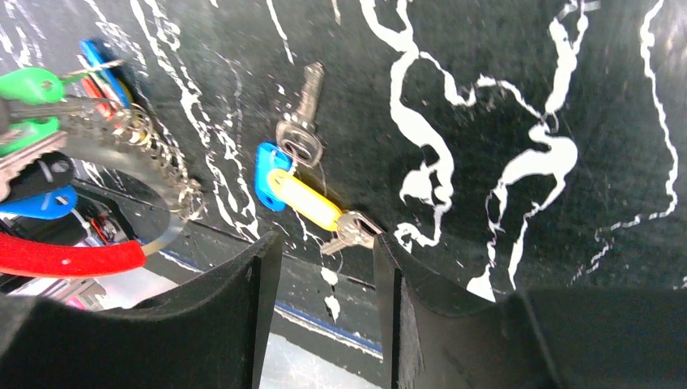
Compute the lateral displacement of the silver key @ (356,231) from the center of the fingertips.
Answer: The horizontal offset in the image from the tool tip to the silver key @ (356,231) is 1.5 cm right.
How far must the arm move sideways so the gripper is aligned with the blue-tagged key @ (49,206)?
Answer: Seen from the wrist camera, the blue-tagged key @ (49,206) is offset from the fingertips by 14.4 cm left.
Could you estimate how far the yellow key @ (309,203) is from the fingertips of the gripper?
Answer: The Euclidean distance from the gripper fingertips to the yellow key @ (309,203) is 4.2 cm.
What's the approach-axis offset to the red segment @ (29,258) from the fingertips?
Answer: The red segment @ (29,258) lies ahead of the gripper tips, along the gripper axis, by 1.0 cm.
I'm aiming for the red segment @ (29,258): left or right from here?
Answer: In the photo, the red segment @ (29,258) is found to the left of the gripper.
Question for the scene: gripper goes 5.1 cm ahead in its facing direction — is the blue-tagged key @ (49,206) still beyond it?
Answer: No
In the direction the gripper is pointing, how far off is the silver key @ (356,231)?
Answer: Measured along the approach axis, the fingertips are short of the silver key @ (356,231) by 2.1 cm.
